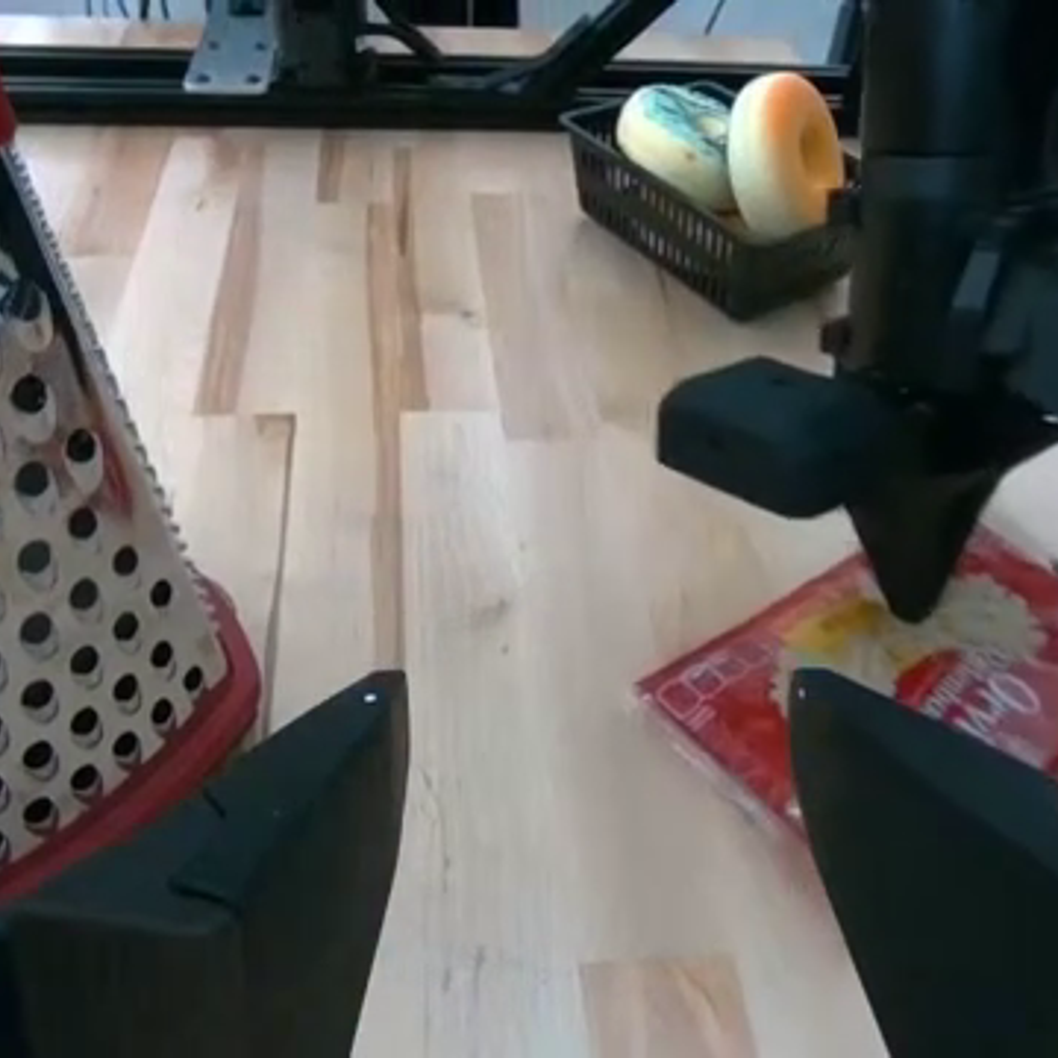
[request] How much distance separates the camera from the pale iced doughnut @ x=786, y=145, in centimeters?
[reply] Looks like 43.7 centimeters.
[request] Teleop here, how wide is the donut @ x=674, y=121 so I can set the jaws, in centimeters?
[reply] Around 5.0 centimeters, I'd say.
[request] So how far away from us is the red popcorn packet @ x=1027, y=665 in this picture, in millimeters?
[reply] The red popcorn packet @ x=1027, y=665 sits about 316 millimeters away.
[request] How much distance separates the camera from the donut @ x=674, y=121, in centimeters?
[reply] Somewhere near 46.1 centimeters.
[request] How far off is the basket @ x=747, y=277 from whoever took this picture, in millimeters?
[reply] 453 millimeters, roughly.
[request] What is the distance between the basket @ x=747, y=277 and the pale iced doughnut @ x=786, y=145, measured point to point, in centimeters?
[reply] Roughly 6.1 centimeters.
